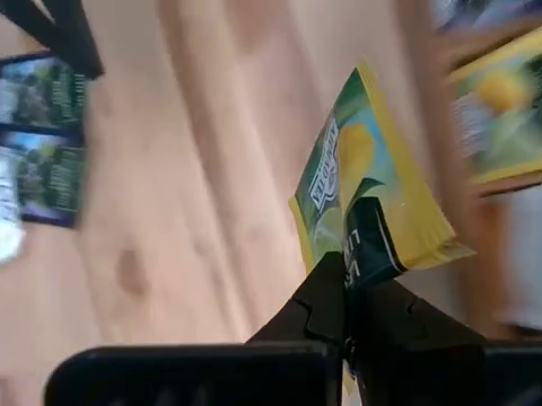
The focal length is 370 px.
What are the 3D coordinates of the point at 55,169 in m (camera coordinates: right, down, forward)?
(-0.143, -0.022, 0.263)

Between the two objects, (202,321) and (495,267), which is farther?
(202,321)

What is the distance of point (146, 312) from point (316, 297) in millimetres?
195

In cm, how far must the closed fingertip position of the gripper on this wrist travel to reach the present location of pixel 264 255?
12.3

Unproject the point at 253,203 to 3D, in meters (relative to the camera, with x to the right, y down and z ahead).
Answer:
(-0.010, 0.000, 0.232)

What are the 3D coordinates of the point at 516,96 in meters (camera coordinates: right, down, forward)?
(0.117, -0.051, 0.162)

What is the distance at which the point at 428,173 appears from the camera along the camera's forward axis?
0.681 feet

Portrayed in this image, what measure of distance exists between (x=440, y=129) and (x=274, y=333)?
0.189 metres

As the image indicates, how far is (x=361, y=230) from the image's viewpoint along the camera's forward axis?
86 mm

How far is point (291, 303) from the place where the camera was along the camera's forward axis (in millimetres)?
72

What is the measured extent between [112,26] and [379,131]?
0.253 metres

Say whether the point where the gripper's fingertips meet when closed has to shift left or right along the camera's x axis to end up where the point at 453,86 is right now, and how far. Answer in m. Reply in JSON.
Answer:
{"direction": "right", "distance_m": 0.072}

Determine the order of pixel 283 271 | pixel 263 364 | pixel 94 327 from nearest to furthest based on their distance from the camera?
pixel 263 364
pixel 283 271
pixel 94 327

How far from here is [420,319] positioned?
0.205ft

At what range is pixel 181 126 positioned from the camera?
25.0cm

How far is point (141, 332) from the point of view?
0.240 m

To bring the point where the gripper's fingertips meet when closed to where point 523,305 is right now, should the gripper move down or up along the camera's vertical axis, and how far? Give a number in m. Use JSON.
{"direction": "down", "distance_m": 0.028}

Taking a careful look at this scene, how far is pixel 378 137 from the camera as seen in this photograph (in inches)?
3.51

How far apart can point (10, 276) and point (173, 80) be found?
0.173m

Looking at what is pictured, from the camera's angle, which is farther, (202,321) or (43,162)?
(43,162)

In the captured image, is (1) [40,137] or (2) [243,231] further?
(1) [40,137]

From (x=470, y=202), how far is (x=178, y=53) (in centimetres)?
20.8

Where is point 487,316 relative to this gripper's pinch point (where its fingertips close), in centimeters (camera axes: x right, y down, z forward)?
(9.0, 4.1, 7.3)

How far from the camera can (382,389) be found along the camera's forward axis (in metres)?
0.066

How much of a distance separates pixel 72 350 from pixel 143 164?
128 mm

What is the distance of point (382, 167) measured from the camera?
86 millimetres

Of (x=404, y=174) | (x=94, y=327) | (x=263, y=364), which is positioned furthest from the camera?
(x=94, y=327)
